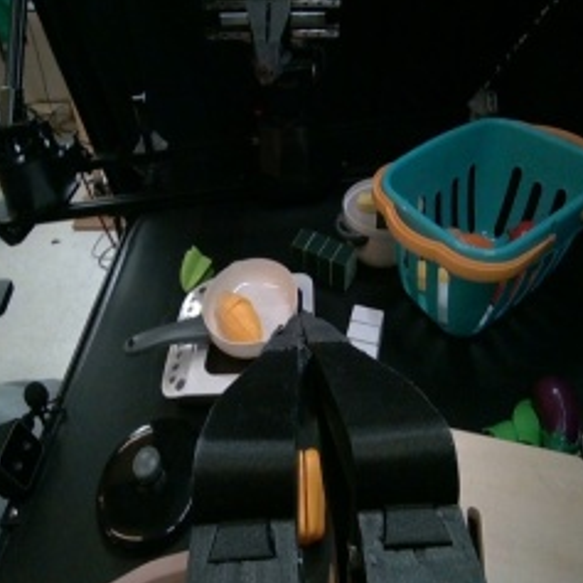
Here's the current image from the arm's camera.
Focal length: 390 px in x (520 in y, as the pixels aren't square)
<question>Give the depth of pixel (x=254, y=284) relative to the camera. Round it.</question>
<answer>Approximately 48 cm</answer>
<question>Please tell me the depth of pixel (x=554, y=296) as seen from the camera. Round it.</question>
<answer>Approximately 50 cm</answer>
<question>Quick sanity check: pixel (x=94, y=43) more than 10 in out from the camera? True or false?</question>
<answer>True</answer>
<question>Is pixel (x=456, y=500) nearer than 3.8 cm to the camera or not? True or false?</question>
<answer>False</answer>
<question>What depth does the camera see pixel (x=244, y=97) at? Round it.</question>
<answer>Approximately 78 cm</answer>
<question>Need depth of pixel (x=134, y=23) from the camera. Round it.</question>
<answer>Approximately 71 cm</answer>
